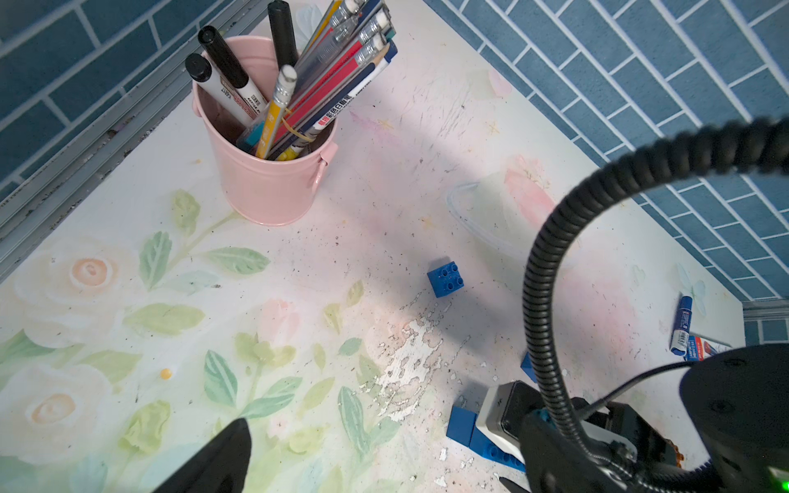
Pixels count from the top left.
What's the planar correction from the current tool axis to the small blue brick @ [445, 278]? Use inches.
right 2.8 in, down 3.1 in
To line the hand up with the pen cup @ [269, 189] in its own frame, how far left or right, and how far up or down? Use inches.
left 3.6 in, up 1.5 in
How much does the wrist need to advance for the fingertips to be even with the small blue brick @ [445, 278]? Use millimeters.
roughly 227 mm
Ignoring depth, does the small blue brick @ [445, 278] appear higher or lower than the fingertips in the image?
higher
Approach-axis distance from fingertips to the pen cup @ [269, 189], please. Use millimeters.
roughly 155 mm
